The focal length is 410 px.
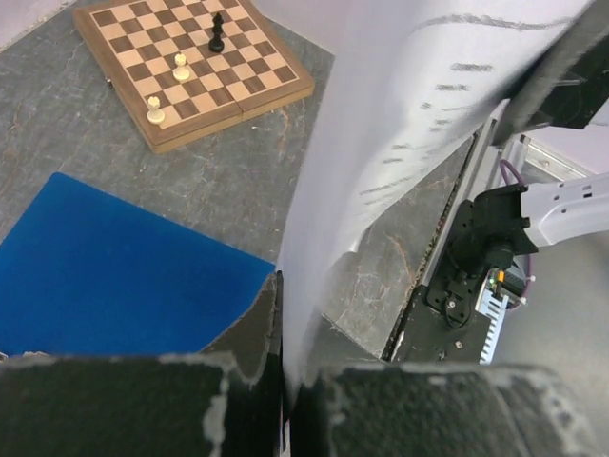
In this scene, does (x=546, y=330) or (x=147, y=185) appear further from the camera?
(x=546, y=330)

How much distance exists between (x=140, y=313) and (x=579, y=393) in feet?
1.969

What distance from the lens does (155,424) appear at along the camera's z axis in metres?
0.030

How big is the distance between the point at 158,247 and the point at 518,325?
0.518 m

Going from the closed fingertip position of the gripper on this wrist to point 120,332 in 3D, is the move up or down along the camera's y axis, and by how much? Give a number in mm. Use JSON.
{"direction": "down", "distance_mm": 104}

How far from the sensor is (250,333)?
8.9 cm

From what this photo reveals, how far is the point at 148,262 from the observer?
20.42 inches

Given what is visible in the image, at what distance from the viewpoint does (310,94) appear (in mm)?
698

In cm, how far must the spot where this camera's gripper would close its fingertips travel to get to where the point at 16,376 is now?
11.8

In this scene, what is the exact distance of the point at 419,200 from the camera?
0.659 metres

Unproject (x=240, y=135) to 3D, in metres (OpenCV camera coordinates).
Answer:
(-0.100, -0.143, 0.633)

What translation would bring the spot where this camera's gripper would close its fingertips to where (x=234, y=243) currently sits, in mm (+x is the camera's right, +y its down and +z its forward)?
(-88, 1, 408)

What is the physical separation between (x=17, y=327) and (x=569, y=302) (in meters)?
0.756

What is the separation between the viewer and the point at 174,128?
584 millimetres

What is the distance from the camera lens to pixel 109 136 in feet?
1.906

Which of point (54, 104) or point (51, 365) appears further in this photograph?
point (54, 104)

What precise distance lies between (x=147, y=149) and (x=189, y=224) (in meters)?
0.134

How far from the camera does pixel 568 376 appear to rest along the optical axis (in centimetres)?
58.6

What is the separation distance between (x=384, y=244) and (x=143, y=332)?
0.350 metres

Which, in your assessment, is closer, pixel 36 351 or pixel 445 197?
pixel 36 351

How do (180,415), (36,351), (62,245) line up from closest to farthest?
1. (180,415)
2. (36,351)
3. (62,245)

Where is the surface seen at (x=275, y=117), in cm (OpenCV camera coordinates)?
(-4.7, -17.8, 66.3)

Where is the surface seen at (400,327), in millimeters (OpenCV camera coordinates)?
(129, 135, 563)

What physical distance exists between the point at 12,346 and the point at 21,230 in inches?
5.58

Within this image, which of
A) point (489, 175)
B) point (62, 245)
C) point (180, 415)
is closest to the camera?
point (180, 415)

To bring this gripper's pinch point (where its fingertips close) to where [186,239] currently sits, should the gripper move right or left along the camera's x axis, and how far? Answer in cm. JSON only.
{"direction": "left", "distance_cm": 15.0}

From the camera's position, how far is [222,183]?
0.591 metres
